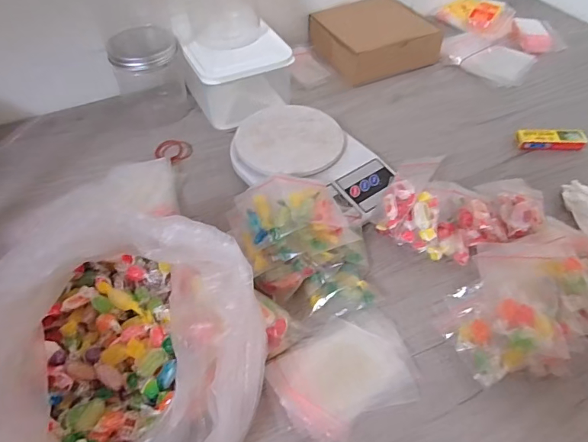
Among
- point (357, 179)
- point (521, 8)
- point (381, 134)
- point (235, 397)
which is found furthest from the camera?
point (521, 8)

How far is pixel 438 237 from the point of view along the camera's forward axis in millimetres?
455

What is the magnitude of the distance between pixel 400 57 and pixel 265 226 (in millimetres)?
442

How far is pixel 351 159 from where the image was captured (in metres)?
0.544

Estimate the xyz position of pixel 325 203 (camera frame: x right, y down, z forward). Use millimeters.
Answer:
(29, -16, 413)

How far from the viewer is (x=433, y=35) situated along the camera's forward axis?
0.707 m

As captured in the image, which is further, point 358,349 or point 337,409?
point 358,349

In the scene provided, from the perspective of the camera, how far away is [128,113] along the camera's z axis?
2.075 feet

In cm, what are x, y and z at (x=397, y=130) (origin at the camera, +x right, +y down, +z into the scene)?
(14.6, -12.6, 62.2)

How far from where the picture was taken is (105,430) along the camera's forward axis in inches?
12.97

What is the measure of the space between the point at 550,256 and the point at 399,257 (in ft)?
0.462

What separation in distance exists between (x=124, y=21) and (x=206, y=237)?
0.371 metres

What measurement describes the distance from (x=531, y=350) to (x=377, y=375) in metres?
0.124

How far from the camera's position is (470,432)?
354 millimetres

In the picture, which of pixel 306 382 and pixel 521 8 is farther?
pixel 521 8

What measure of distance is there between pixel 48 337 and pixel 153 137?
1.113 ft

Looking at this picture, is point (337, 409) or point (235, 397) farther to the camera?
point (337, 409)

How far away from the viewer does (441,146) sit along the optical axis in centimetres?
60.8

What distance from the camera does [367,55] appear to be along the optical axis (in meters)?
0.676

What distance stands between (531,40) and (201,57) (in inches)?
22.02

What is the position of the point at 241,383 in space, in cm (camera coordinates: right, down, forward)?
(-3.7, 11.6, 31.4)

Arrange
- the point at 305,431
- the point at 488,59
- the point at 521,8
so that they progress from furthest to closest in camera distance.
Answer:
the point at 521,8 → the point at 488,59 → the point at 305,431

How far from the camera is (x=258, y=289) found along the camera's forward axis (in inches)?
16.30
